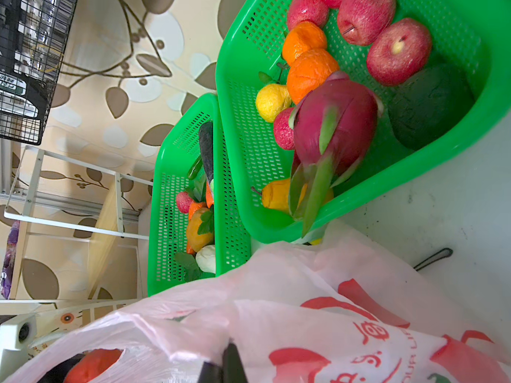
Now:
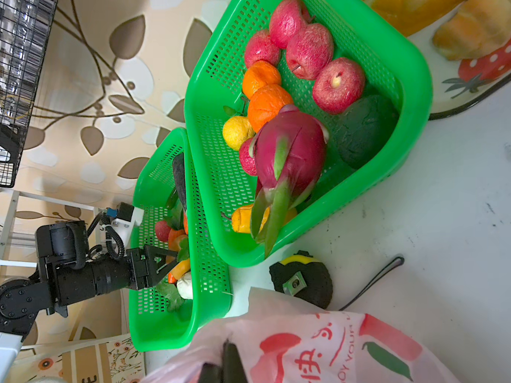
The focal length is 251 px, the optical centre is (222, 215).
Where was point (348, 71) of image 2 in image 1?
[414, 35]
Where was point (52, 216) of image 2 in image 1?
[74, 178]
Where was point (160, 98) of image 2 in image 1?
[189, 60]
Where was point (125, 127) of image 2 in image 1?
[151, 90]
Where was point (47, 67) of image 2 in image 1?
[77, 19]
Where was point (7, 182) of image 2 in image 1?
[34, 139]
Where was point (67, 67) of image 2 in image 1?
[96, 20]
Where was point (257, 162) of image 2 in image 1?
[297, 135]
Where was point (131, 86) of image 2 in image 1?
[160, 45]
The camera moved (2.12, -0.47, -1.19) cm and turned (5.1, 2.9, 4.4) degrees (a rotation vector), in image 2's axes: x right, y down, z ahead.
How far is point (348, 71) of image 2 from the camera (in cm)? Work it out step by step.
In image 1: (414, 35)
Lens distortion: small, but non-square pixels can throw off triangulation
Depth by eye ≈ 27.1 cm
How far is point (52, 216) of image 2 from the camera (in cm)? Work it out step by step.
In image 1: (74, 178)
Lens distortion: small
Corrected for the turn = (74, 178) rotated by (-5.1, -2.9, -4.4) degrees = (56, 212)
Shift in x = 56 - 52 = 4 px, too small to triangulate
Depth by eye ≈ 79.0 cm
